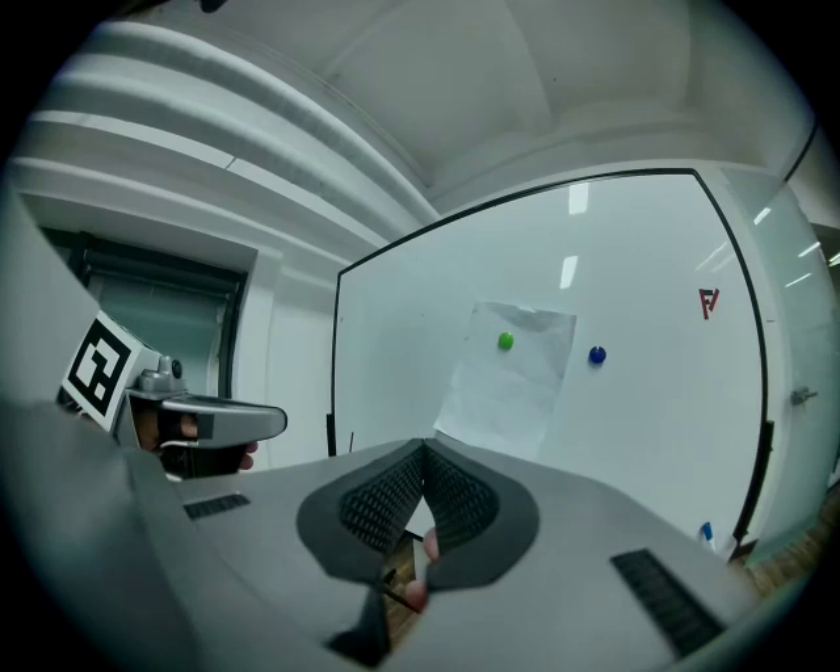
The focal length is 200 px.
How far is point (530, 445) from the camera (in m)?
0.32
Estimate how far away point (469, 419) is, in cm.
39.9
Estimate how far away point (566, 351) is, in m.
0.31
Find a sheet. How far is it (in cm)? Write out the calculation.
Location: (508, 379)
Edges: (458, 360), (560, 391)
Size in pixels = sqrt((560 - 458)^2 + (391 - 360)^2) = 107 px
True size: about 21.2 cm
Distance = focal length * true size / size in pixels = 200 * 21.2 / 107 = 39.6 cm
